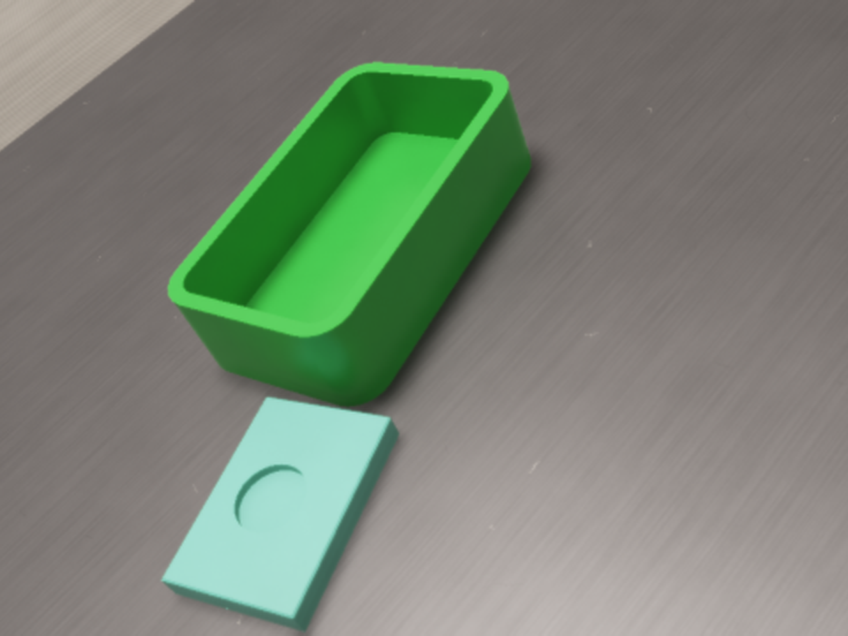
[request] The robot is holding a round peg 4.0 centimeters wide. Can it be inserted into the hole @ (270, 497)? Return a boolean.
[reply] False
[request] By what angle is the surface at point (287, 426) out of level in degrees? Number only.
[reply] 0
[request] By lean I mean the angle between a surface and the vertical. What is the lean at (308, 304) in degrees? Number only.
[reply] 90
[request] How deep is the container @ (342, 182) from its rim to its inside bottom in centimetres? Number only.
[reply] 2.8
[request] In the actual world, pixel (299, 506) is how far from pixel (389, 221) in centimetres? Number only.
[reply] 11.2
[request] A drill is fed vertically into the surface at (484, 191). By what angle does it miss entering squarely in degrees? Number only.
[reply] 90
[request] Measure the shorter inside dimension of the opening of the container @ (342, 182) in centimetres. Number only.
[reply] 6.1
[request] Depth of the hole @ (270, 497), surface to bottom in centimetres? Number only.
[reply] 0.3
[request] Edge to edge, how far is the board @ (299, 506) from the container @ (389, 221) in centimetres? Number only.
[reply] 0.6
